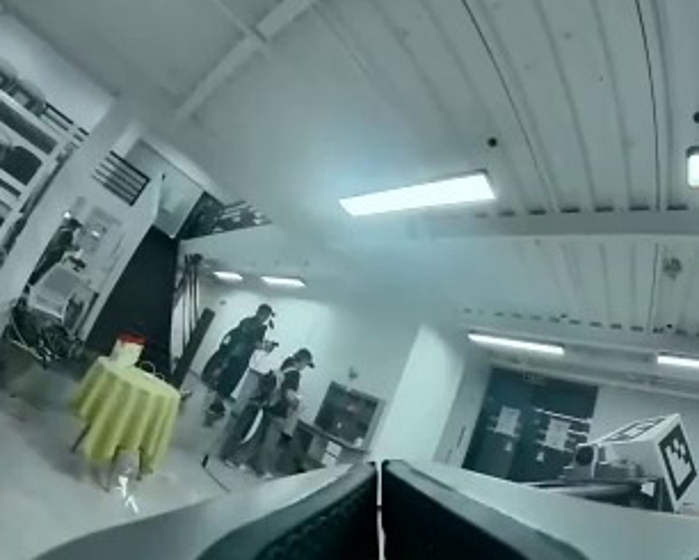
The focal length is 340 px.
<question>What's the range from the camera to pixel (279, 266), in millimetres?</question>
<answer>About 5785 mm.</answer>
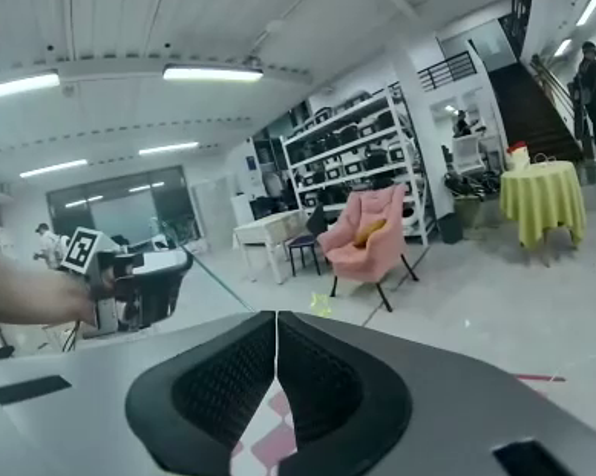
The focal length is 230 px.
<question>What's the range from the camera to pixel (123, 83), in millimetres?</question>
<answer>About 1930 mm.</answer>
